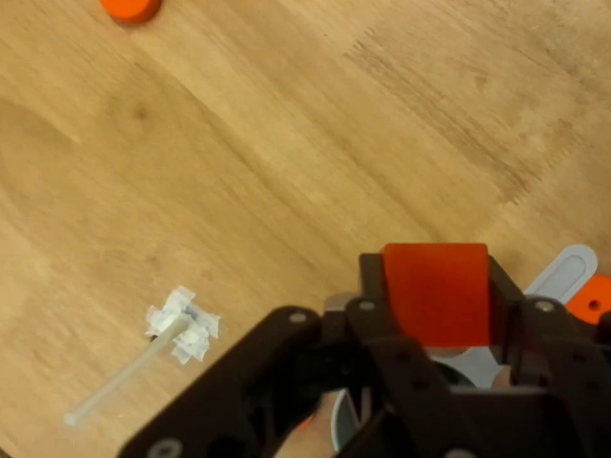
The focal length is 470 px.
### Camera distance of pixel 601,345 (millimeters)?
111 mm

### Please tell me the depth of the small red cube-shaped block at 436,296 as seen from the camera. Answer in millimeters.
143 mm

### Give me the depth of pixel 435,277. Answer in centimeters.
14.4 cm

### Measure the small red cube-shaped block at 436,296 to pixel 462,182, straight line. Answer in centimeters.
14.8 cm

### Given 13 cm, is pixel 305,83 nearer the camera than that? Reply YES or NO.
NO

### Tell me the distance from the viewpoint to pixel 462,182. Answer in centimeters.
27.3 cm

